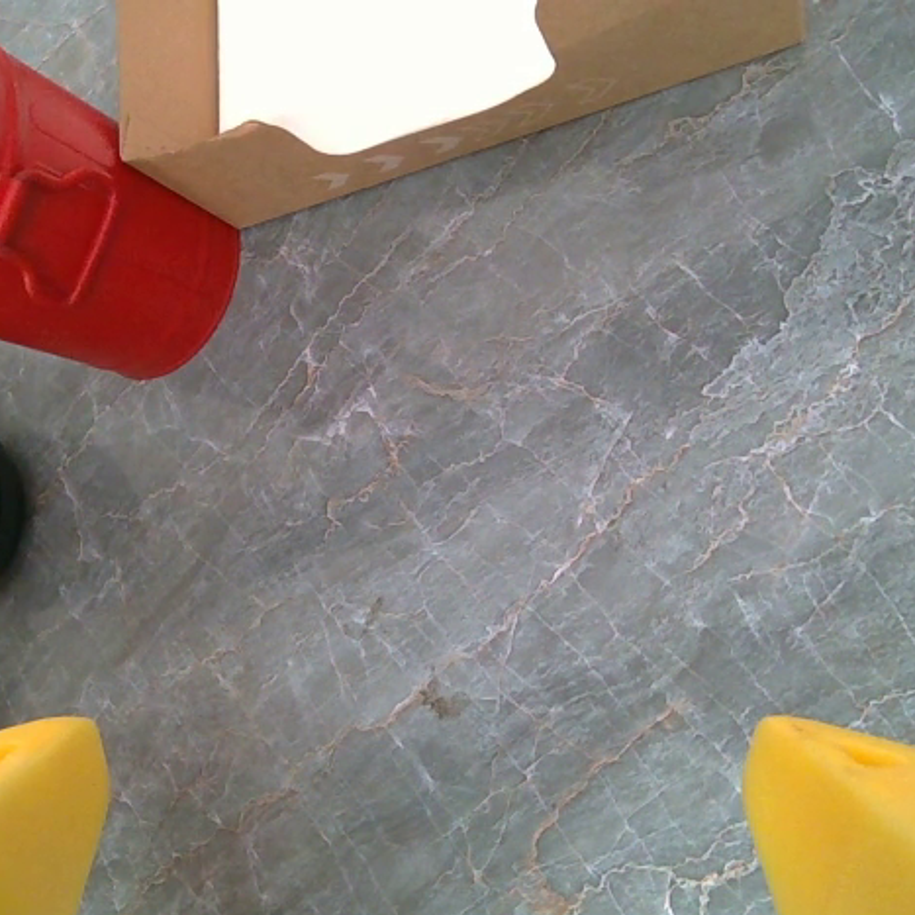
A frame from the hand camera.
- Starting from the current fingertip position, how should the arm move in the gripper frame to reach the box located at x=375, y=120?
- I can touch the box located at x=375, y=120 with my fingertips by moving 1.6 centimeters to the left, 6.4 centimeters up and 22.0 centimeters forward.
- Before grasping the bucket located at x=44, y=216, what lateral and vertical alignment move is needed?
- Centering the claw on the bucket located at x=44, y=216 means moving it 11.3 centimeters to the left and 4.0 centimeters up.
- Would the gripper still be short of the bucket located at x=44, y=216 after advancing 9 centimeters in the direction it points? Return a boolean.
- True
